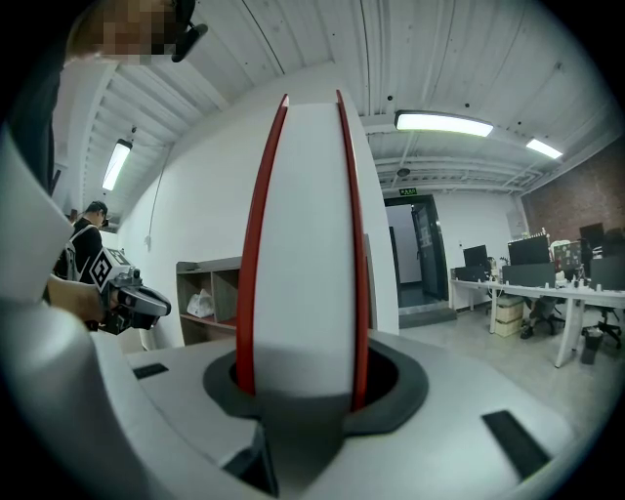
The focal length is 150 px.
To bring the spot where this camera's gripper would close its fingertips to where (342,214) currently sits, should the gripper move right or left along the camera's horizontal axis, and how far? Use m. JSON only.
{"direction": "right", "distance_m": 0.021}

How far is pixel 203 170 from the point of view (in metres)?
0.83

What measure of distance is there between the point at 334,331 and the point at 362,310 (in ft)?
0.05

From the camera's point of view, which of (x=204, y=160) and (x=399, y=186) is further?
(x=399, y=186)

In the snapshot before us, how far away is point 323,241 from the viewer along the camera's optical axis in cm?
6.9

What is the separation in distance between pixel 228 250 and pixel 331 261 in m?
0.73

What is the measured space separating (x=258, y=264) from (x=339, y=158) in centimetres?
7.5

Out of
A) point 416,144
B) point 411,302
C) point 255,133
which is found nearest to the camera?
point 255,133

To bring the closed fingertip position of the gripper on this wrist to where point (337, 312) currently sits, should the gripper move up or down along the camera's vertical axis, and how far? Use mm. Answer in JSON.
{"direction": "up", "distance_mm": 25}

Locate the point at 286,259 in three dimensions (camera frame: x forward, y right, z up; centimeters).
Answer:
(6.6, -1.2, -0.4)

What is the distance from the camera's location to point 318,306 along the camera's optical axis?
62mm

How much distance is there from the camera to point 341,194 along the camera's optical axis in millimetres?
75

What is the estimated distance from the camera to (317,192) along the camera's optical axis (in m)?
0.07

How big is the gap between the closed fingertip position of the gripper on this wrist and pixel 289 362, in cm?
5.1

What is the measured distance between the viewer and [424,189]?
8.242ft

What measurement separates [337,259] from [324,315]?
0.03m

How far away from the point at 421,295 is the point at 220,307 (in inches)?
147.17

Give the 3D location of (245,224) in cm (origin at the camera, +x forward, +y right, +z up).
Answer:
(64.4, -31.7, 12.4)

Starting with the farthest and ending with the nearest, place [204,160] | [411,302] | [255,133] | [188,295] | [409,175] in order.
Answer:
1. [411,302]
2. [409,175]
3. [204,160]
4. [255,133]
5. [188,295]

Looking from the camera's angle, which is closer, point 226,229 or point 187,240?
point 226,229

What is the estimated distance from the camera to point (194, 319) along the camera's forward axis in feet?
1.66

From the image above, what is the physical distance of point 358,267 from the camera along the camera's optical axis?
0.220 feet

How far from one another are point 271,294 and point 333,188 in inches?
2.43

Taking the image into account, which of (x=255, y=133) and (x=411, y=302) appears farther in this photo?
(x=411, y=302)

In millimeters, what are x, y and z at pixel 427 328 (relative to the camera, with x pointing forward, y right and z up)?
(2137, 2092, -1438)

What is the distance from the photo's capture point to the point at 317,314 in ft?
0.20

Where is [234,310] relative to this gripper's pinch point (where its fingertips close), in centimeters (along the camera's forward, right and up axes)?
(47.8, -34.3, -21.1)
